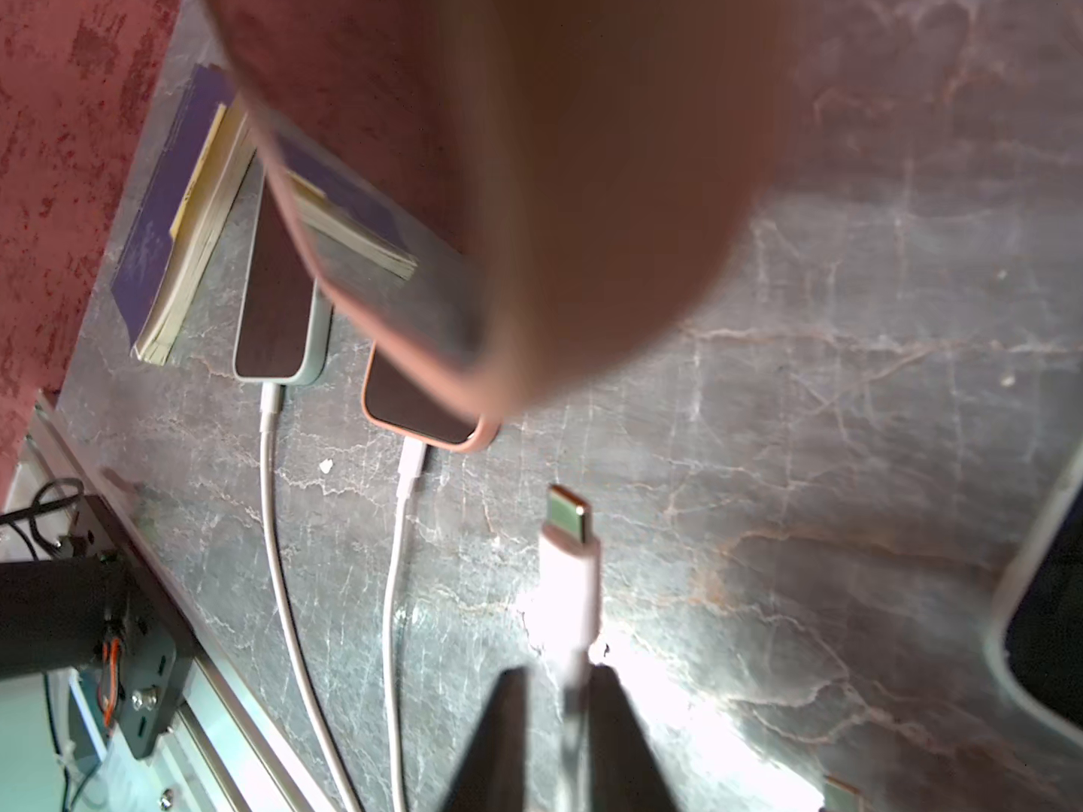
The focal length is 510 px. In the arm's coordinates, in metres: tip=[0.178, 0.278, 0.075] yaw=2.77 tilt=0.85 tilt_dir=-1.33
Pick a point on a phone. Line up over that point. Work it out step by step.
Phone: pixel (400, 405)
Spot straight below the gripper: (673, 634)
Error right in the image ≈ -0.115 m
Error up in the image ≈ 0.075 m
Image right, in the arm's axes = (cos(yaw), sin(yaw)) = (cos(2.77), sin(2.77)) = (-0.932, 0.363)
Image up, in the arm's axes = (-sin(yaw), cos(yaw)) = (-0.363, -0.932)
Move = error right × image right + error up × image up = -0.115 × (-0.932, 0.363) + 0.075 × (-0.363, -0.932) = (0.080, -0.112) m
New position = tip + move = (0.178, 0.278) + (0.080, -0.112) = (0.258, 0.166) m
Distance to move = √(0.080² + (-0.112)²) = 0.138 m
Lined up to begin with (within 0.02 m)? 0.138 ≥ 0.02, so no
